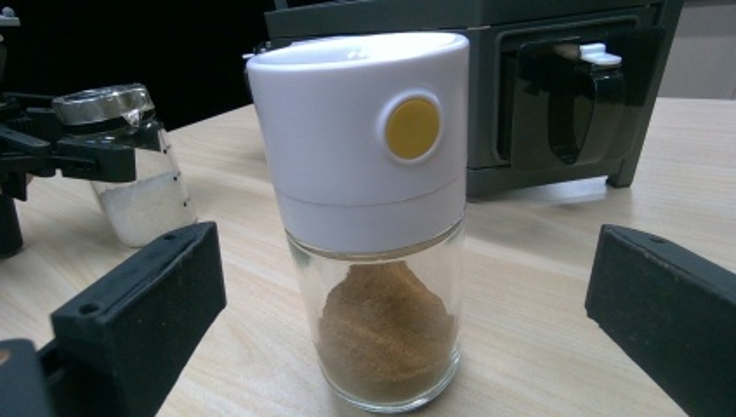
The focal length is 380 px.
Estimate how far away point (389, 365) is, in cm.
12.8
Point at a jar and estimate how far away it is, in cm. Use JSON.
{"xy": [106, 115], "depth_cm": 24.3}
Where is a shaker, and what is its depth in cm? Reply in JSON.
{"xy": [361, 96], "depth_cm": 8.2}
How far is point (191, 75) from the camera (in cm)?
77.6
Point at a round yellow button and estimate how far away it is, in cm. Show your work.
Location: (412, 125)
Opposite edges: (391, 150), (435, 106)
Apparent size = √((435 - 391)² + (150 - 106)²) = 62 px
Physical size ≈ 1.4 cm
Depth = focal length × physical size / apparent size = 380 × 1.4 / 62 = 8.6 cm
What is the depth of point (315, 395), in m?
0.158
